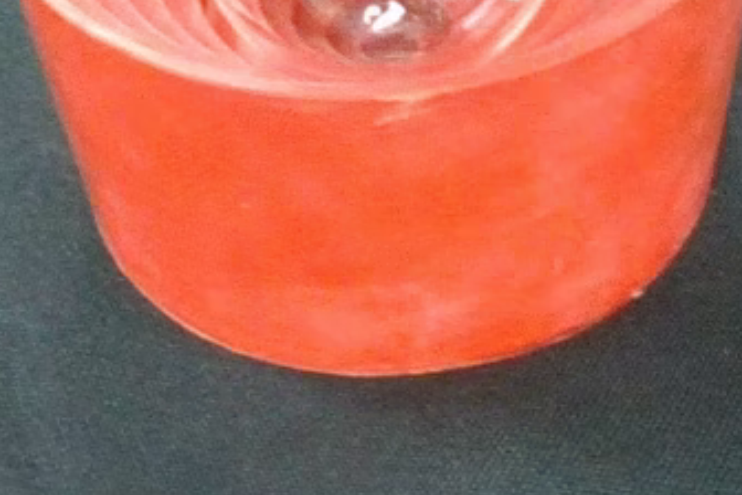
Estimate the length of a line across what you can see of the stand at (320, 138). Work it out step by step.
True size ~ 8.2 cm
Edges: (83, 171), (731, 82)
Size in the image = sqrt((731 - 83)**2 + (171 - 82)**2) = 654 px
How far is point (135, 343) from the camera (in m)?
0.180
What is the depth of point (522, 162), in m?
0.148
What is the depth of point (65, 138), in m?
0.204
